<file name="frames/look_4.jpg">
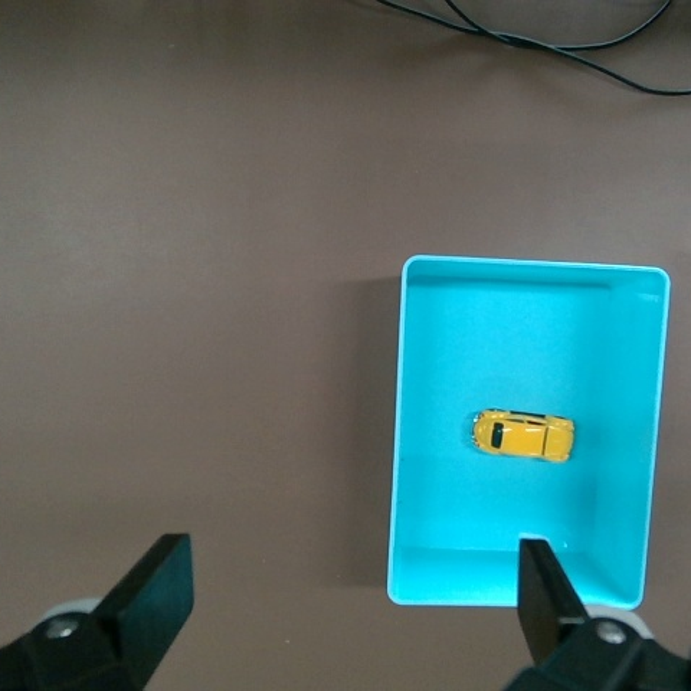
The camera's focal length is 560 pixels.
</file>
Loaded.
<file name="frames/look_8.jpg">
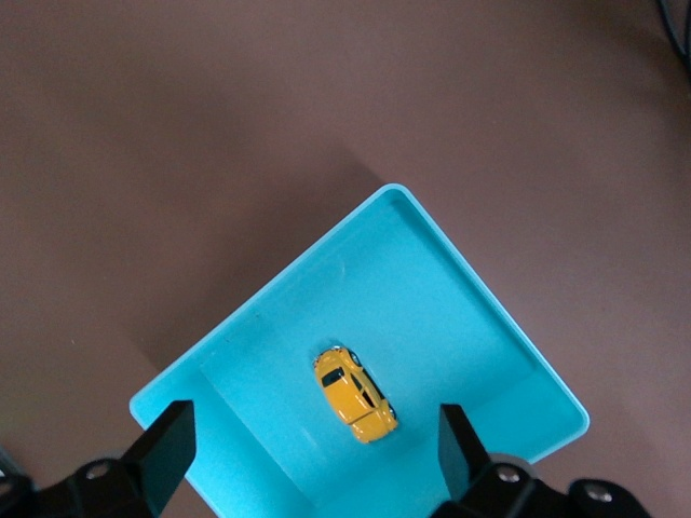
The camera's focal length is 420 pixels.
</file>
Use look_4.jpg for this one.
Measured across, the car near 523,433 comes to 45 mm.
